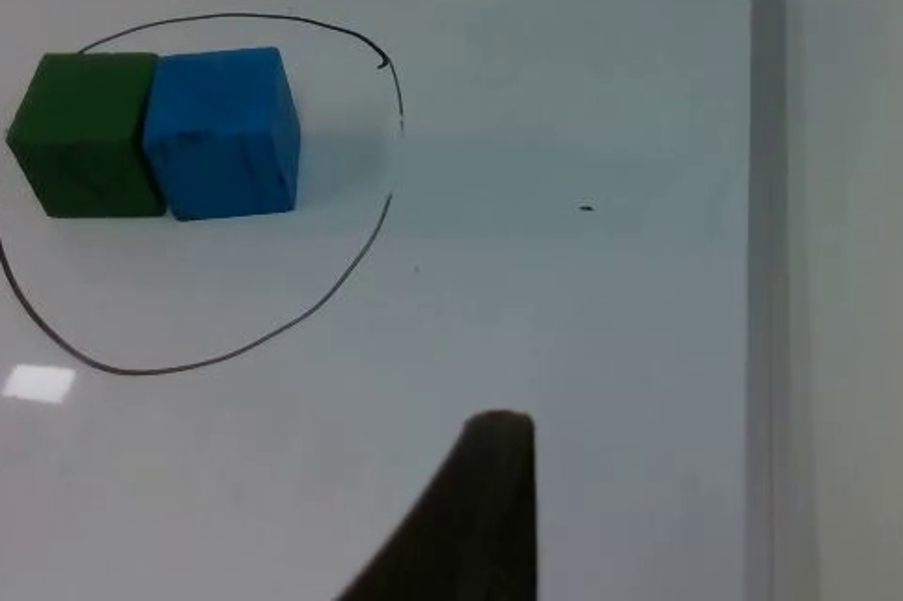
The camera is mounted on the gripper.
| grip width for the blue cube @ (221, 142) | 68 mm |
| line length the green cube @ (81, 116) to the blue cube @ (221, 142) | 57 mm |
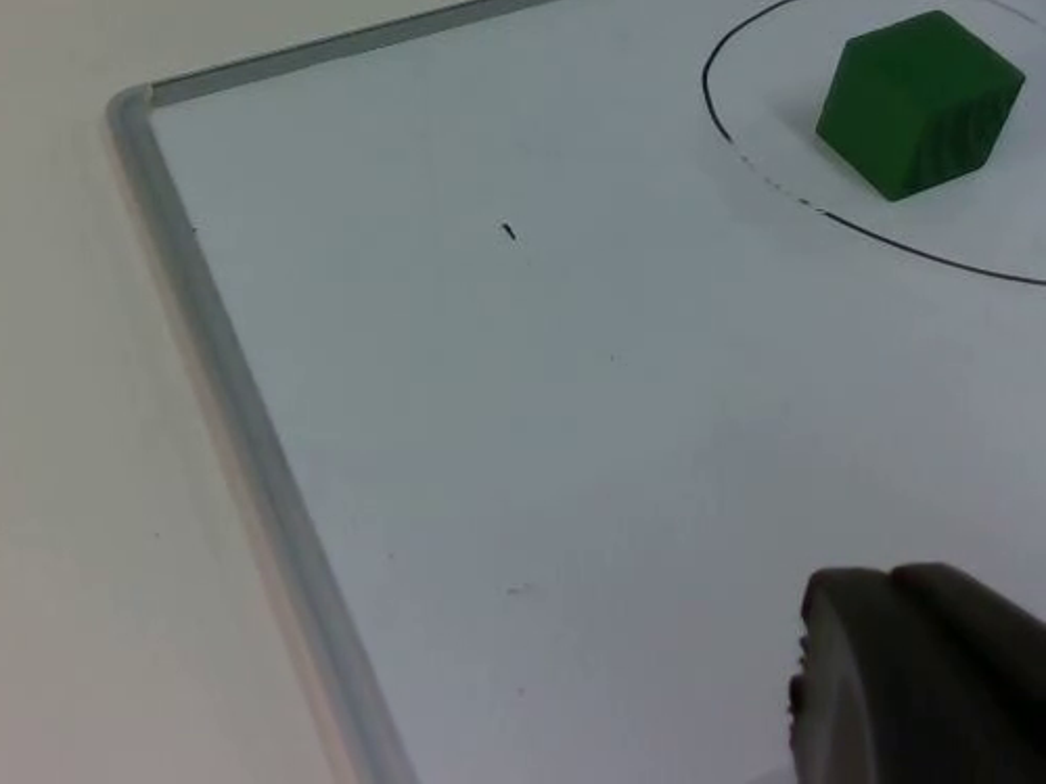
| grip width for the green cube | 76 mm |
